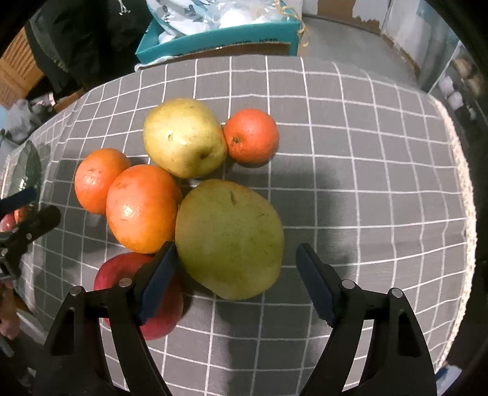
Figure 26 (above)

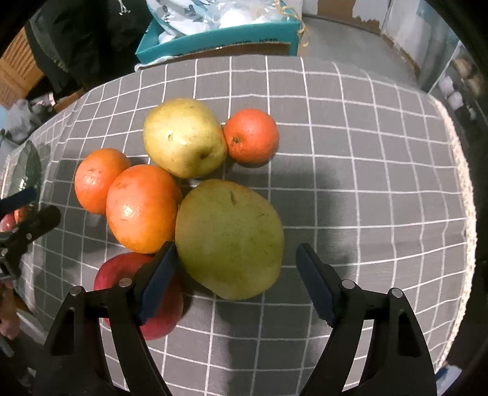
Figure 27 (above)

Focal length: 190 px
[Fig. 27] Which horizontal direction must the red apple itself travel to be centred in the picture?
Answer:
right
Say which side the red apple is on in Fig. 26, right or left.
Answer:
left
